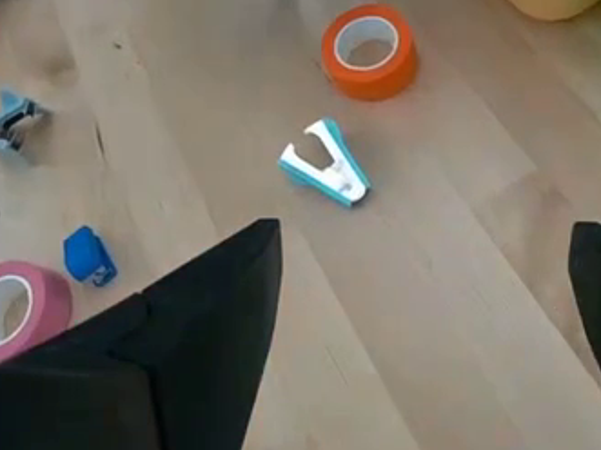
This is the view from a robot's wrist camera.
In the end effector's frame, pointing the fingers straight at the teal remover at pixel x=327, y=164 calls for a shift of 4.3 cm to the left and 8.9 cm down.
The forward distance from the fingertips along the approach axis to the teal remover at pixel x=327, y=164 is 25.6 cm.
